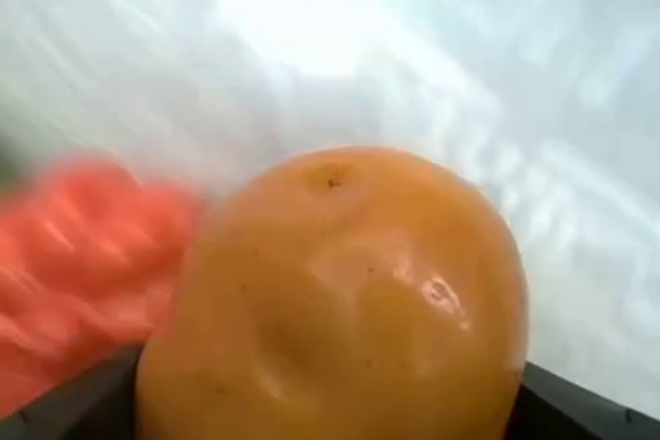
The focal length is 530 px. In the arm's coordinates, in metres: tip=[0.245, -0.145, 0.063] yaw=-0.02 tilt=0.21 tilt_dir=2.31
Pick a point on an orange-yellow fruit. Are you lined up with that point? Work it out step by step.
Orange-yellow fruit: pixel (331, 356)
Going straight down, the gripper lands at: (305, 365)
Offset right in the image ~ 0.005 m
Offset up in the image ~ 0.016 m
Image right, in the arm's axes = (cos(yaw), sin(yaw)) = (cos(-0.02), sin(-0.02)) = (1.000, -0.020)
Image up, in the arm's axes = (-sin(yaw), cos(yaw)) = (0.020, 1.000)
Move = offset right * image right + offset up * image up = 0.005 * (1.000, -0.020) + 0.016 * (0.020, 1.000) = (0.005, 0.016) m
Target = tip + move = (0.245, -0.145) + (0.005, 0.016) = (0.250, -0.129) m
Length of the move = sqrt(0.005**2 + 0.016**2) = 0.017 m
Lined up (within 0.02 m)? 0.017 < 0.02, so yes
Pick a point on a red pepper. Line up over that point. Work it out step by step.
Red pepper: pixel (54, 290)
Going straight down, the gripper lands at: (305, 365)
Offset right in the image ~ -0.065 m
Offset up in the image ~ 0.009 m
Image right, in the arm's axes = (cos(yaw), sin(yaw)) = (cos(-0.02), sin(-0.02)) = (1.000, -0.020)
Image up, in the arm's axes = (-sin(yaw), cos(yaw)) = (0.020, 1.000)
Move = offset right * image right + offset up * image up = -0.065 * (1.000, -0.020) + 0.009 * (0.020, 1.000) = (-0.065, 0.010) m
Target = tip + move = (0.245, -0.145) + (-0.065, 0.010) = (0.180, -0.135) m
Length of the move = sqrt((-0.065)**2 + 0.010**2) = 0.066 m
Lined up already (within 0.02 m)? 0.066 >= 0.02, so no
